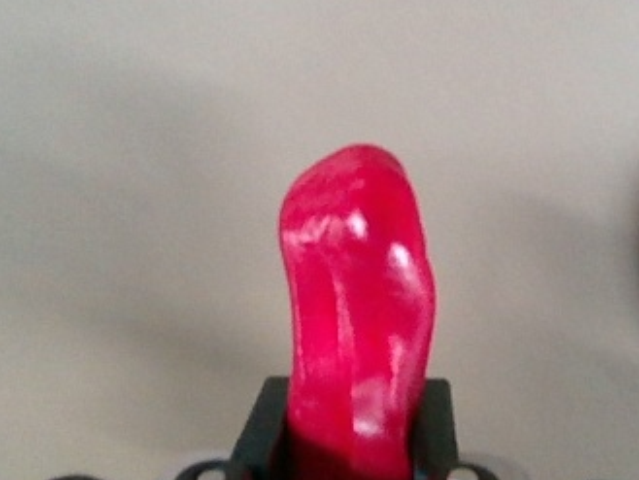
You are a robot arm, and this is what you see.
- Tell me the distance between the camera and the red chili pepper at pixel (354, 325). Report lengths in centimeters. Tell me briefly.
- Depth: 12.6 cm.
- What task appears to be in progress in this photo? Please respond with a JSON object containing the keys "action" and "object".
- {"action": "grasping", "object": "glossy red pepper-like item"}
- How much distance separates the camera from pixel (226, 356) (centimeters)? Tell me briefly.
- I'd say 28.3 cm.
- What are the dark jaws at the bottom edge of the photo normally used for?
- They are normally used for grasping and holding objects.
- How much extra distance from the camera does pixel (119, 185) have compared with pixel (638, 47) (centimeters)? Tell me briefly.
- 3.5 cm.
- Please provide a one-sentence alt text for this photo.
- A glossy, elongated red object stands upright between two black gripper jaws against a plain, pale background.
